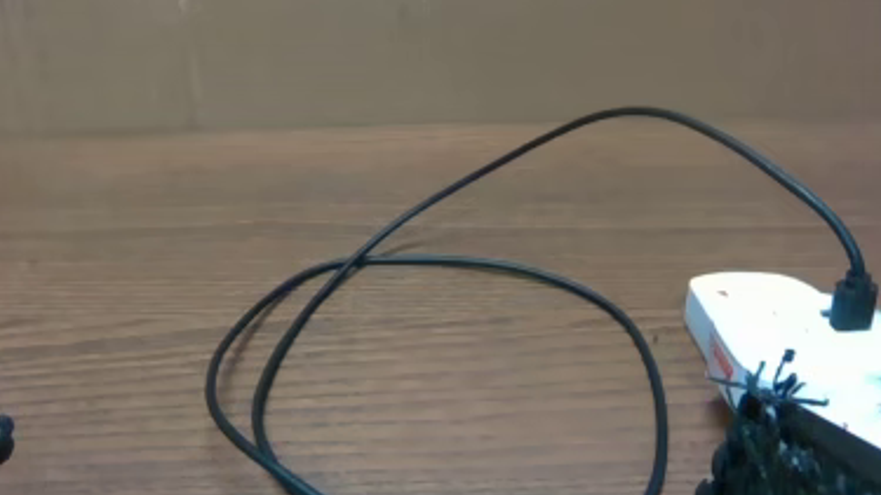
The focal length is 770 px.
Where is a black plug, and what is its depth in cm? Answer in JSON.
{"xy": [853, 301], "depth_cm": 28.7}
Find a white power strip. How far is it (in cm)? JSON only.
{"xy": [755, 313], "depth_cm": 32.2}
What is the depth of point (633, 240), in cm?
46.2
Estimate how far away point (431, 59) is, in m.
0.62
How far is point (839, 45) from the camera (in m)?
0.59
